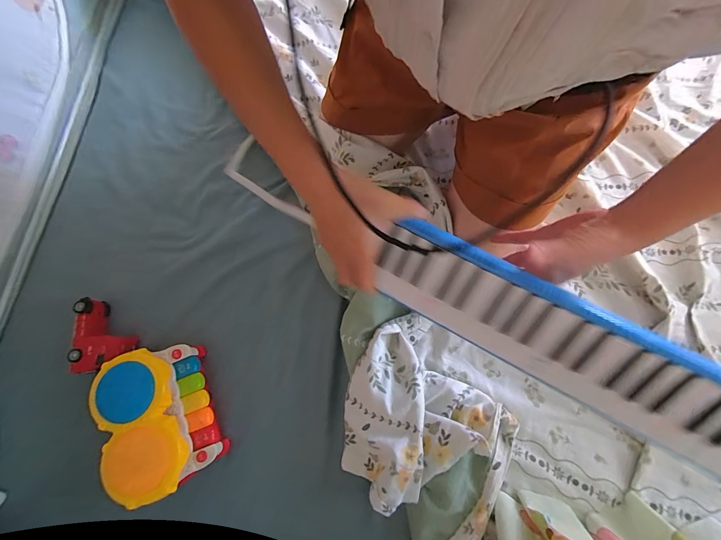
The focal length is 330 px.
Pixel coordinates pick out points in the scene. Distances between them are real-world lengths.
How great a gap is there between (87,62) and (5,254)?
46.1cm

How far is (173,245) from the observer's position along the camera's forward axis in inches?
24.06

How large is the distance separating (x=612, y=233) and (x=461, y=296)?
15.5cm

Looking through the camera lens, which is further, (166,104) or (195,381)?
(166,104)

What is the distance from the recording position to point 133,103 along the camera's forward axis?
0.717m

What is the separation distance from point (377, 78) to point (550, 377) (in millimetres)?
467

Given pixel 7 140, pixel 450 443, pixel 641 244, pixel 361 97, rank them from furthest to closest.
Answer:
pixel 7 140 → pixel 361 97 → pixel 450 443 → pixel 641 244

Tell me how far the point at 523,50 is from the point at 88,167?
81.4 cm

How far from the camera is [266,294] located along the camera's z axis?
0.585 metres

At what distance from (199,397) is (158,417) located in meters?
0.057

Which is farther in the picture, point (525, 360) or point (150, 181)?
point (150, 181)

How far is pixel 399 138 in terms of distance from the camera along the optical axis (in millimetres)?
587

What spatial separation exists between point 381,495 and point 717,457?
353 millimetres

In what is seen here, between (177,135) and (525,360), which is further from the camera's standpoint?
(177,135)

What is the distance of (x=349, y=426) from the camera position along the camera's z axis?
19.66 inches

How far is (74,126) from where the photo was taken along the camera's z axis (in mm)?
723

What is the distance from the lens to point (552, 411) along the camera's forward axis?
51.1 cm

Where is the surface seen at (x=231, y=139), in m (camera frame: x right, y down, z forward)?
(-0.256, -0.259, 0.659)

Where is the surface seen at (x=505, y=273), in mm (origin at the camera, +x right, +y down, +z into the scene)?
(150, 4, 345)

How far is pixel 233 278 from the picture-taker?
596mm

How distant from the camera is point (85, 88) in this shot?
73.9 centimetres

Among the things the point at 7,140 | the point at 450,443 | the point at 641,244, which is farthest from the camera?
the point at 7,140

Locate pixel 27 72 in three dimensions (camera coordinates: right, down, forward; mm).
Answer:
(-657, -390, 657)
